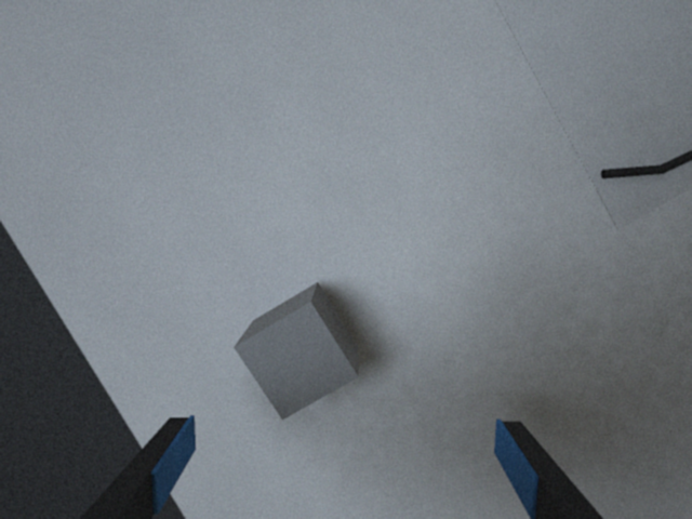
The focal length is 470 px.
the block near (300, 351) distance from viewpoint ... 150 mm
camera-to-spot at pixel (515, 58) distance ... 161 mm
the spot at pixel (691, 150) z-depth ... 163 mm
3D distance between the block near (300, 351) and the spot at pixel (515, 58) ... 122 mm
depth of the spot at pixel (228, 354) ... 181 mm
